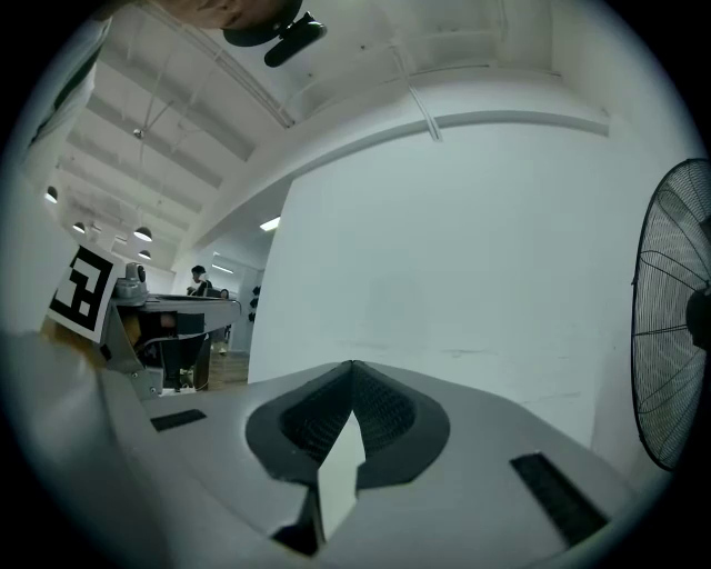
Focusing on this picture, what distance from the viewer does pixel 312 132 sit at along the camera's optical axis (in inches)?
53.05

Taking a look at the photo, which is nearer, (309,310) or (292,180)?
(309,310)

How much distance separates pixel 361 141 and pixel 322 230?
26.90 inches

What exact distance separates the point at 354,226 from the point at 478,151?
2.290 ft

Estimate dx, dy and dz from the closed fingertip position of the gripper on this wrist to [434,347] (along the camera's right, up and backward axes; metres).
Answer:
(0.245, -0.147, -0.348)

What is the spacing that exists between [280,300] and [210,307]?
2.463 feet

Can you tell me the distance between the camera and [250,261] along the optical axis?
4.706 m

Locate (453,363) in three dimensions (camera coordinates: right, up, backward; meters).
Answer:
(0.284, -0.241, -0.414)

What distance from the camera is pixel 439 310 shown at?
18.95 inches

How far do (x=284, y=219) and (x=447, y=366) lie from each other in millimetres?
1202

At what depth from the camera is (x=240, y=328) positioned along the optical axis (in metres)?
4.178

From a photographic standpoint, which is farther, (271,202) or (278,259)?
(271,202)

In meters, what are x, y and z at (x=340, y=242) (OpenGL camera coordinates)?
(-0.068, 0.173, -0.754)

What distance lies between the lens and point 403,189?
2.243 feet

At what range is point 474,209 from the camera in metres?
0.510

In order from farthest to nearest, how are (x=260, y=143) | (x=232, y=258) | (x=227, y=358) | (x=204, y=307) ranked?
(x=232, y=258) → (x=227, y=358) → (x=260, y=143) → (x=204, y=307)

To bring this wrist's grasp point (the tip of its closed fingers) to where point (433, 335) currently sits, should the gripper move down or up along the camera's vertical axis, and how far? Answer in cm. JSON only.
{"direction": "down", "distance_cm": 11.2}

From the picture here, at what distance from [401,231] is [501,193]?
1.401ft

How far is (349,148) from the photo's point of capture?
96.6cm

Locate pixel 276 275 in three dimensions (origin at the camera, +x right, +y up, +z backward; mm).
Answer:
(-460, 32, -918)

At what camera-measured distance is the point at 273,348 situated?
0.756 meters

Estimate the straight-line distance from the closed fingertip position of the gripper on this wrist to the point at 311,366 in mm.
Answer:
622

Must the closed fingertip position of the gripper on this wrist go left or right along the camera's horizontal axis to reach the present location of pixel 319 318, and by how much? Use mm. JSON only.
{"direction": "left", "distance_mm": 143}

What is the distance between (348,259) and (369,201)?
12.10 inches

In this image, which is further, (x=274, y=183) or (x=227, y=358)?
(x=227, y=358)

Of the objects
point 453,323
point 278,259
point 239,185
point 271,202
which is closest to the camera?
point 453,323

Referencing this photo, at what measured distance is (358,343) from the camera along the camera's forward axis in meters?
0.569
